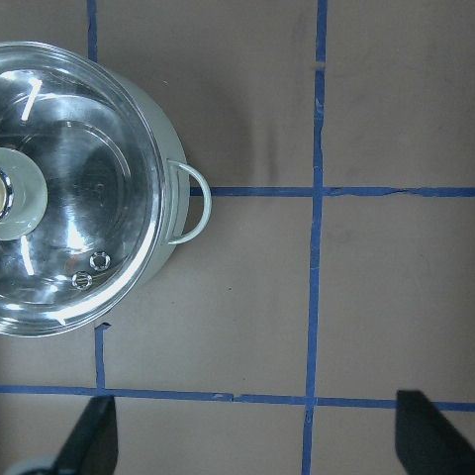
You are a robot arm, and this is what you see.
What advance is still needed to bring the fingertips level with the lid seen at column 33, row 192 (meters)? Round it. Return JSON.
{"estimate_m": 0.19}

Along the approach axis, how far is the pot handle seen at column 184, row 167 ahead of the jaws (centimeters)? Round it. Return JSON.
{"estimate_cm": 24}

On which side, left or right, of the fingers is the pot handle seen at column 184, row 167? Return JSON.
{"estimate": "left"}

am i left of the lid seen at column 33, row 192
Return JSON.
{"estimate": false}

